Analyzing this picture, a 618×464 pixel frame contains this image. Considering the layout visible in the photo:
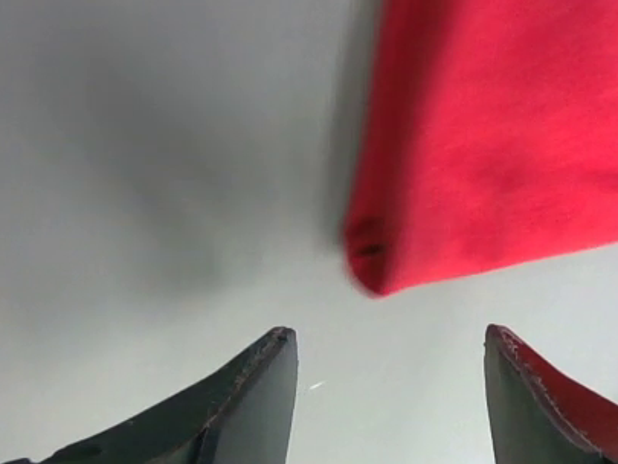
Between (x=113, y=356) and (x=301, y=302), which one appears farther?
(x=301, y=302)

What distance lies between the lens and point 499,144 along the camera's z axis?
0.162 meters

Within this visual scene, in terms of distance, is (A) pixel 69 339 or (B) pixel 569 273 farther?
(B) pixel 569 273

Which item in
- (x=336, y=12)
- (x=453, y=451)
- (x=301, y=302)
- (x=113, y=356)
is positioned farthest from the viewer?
(x=453, y=451)

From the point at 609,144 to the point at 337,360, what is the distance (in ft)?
0.375

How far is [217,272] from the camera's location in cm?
16.3

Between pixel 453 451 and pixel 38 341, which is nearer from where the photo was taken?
pixel 38 341

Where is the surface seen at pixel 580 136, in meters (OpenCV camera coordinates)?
(0.082, -0.029, 0.174)

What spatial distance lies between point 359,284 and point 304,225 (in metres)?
0.025

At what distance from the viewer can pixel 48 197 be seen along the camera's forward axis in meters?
0.134

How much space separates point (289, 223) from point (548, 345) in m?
0.168

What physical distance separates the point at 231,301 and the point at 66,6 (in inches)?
3.27

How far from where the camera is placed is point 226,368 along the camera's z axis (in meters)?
0.113

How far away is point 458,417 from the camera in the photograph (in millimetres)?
263

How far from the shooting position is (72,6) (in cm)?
11.9

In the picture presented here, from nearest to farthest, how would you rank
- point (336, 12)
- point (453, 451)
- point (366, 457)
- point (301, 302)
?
1. point (336, 12)
2. point (301, 302)
3. point (366, 457)
4. point (453, 451)

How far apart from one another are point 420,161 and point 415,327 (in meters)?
0.081

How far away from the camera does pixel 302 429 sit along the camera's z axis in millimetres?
214

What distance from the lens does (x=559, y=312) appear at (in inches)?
10.16

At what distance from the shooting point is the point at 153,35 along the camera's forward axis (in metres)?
0.127

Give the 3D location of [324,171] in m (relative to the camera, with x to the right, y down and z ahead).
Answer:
(0.004, -0.016, 0.161)

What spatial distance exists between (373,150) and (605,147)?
0.080 m

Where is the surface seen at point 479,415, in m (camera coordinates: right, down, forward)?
(0.081, 0.087, 0.272)
